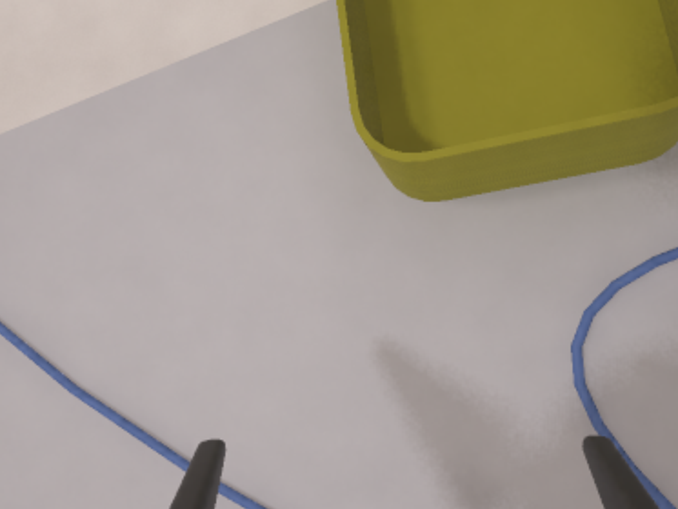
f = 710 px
measured depth of pixel column 475, row 24: 257 millimetres
depth of pixel column 655, row 142: 218 millimetres
pixel column 266, row 302 distance from lens: 260 millimetres
pixel column 588, row 293 z-depth: 231 millimetres
pixel column 651, row 164 camera depth: 233 millimetres
